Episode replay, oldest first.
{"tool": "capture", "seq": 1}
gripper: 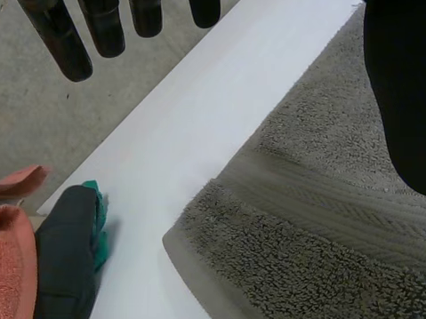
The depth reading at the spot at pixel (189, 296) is 24 cm.
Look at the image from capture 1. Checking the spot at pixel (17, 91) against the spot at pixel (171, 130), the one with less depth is the spot at pixel (171, 130).
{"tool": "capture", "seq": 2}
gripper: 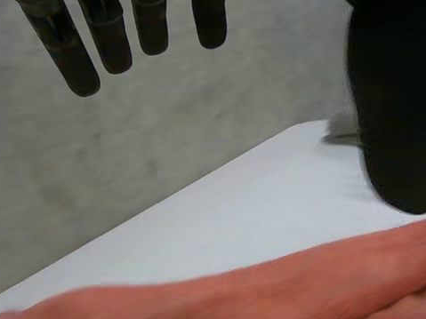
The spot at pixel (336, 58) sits 105 cm from the camera.
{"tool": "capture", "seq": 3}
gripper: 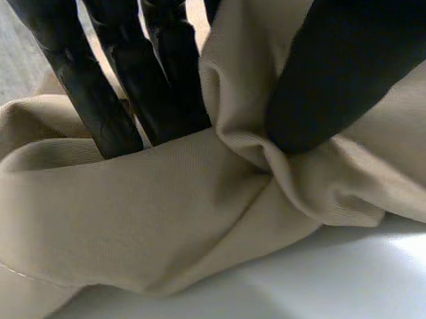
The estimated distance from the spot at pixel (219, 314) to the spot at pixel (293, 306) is 5 cm.
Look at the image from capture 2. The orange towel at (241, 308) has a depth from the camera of 27 cm.
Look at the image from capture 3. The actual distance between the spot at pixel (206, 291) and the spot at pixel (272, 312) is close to 5 cm.
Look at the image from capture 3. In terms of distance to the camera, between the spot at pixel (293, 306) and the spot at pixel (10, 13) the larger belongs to the spot at pixel (10, 13).
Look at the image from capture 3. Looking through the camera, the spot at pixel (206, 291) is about 24 cm away.
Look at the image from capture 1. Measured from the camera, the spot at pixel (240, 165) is 30 cm away.
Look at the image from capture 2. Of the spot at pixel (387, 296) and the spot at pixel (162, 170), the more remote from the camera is the spot at pixel (162, 170).
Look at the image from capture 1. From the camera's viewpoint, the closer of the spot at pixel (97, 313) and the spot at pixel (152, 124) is the spot at pixel (97, 313).
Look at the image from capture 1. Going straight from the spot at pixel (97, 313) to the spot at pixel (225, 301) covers 14 cm.
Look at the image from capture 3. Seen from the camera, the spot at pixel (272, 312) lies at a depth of 23 cm.
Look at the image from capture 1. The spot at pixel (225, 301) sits 21 cm from the camera.
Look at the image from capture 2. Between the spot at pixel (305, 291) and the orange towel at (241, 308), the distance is 5 cm.
